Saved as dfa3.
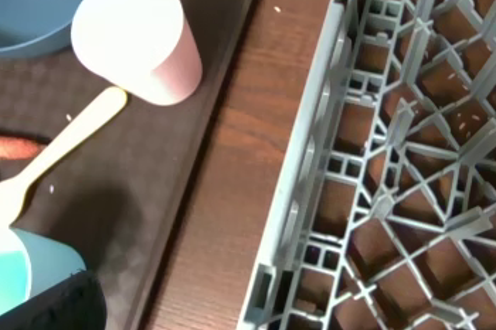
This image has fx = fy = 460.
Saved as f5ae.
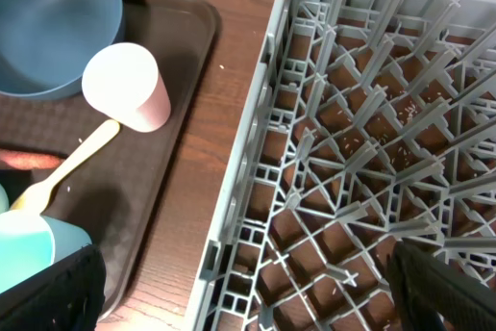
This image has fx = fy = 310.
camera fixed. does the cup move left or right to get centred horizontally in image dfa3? right
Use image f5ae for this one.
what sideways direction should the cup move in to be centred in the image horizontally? right
